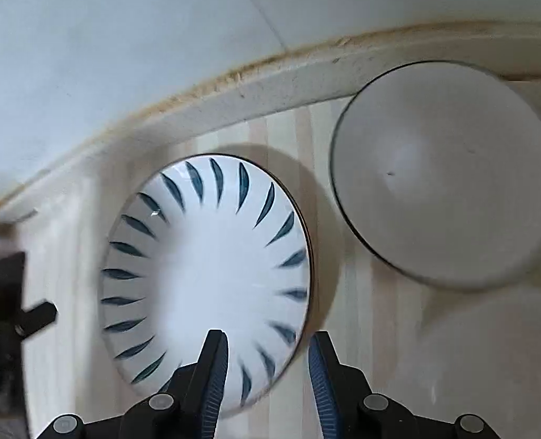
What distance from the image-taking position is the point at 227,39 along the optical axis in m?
0.18

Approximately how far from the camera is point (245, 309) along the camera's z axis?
20.9cm

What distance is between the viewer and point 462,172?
171mm

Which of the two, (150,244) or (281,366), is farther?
(150,244)

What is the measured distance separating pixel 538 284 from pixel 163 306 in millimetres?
260

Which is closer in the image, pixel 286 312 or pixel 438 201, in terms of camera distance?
pixel 438 201

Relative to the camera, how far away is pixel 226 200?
0.766 ft

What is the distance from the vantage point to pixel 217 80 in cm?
21.7

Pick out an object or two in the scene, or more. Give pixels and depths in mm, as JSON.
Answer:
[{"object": "blurred pale bowl", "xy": [517, 363], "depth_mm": 129}]

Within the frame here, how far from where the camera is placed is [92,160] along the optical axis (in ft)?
0.95

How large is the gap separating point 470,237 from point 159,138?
0.25 m

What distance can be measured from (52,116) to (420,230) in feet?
0.98

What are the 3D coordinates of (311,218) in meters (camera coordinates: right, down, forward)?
(0.026, 0.000, 0.206)

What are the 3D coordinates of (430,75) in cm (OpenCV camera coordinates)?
(8.1, -7.5, 14.0)

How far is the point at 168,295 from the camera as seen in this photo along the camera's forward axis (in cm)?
23.9

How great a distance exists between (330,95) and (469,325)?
174 mm

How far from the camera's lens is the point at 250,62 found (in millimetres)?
204

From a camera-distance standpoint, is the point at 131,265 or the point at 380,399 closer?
the point at 380,399
